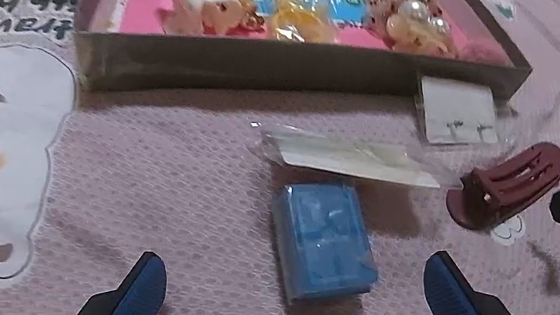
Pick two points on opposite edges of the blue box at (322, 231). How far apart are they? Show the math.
Physical size ≈ 4.2 cm
Endpoints: (315, 184), (332, 296)
Size in pixels = sqrt((332 - 315)^2 + (296 - 184)^2) = 113 px
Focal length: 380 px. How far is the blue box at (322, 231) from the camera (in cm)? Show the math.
Depth = focal length * physical size / size in pixels = 380 * 4.2 / 113 = 14.1 cm
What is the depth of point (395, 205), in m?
0.17
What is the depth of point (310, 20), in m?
0.23
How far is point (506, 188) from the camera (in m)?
0.19
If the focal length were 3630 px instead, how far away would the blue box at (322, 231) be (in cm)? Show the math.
Depth = focal length * physical size / size in pixels = 3630 * 4.2 / 113 = 134.9 cm
